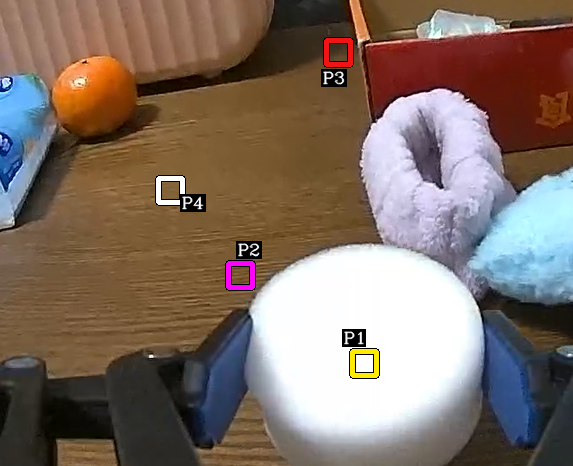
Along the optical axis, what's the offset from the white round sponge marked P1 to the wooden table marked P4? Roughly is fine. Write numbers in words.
Twenty-three centimetres.

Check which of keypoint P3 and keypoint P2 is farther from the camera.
Keypoint P3.

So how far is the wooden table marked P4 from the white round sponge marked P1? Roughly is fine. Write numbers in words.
Twenty-five centimetres.

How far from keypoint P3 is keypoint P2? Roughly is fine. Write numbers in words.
Twenty-nine centimetres.

